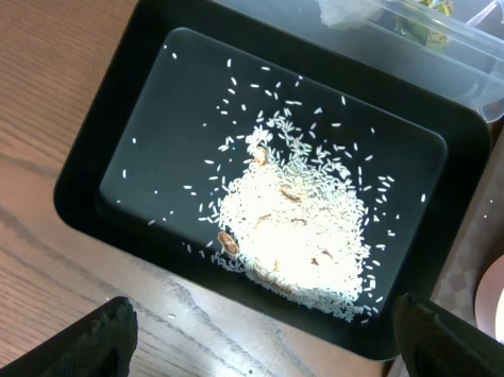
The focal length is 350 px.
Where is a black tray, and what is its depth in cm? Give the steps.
Pixel: (427, 144)
Edges: (96, 94), (448, 247)
Span in pixels = √((448 − 96)² + (247 − 94)²) = 384 px
Actual span ≈ 27.4 cm
Depth = focal length × actual span ÷ span in pixels = 350 × 27.4 ÷ 384 = 25.0 cm
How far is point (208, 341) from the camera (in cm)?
27.9
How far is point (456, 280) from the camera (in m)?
0.27
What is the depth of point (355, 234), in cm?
27.5
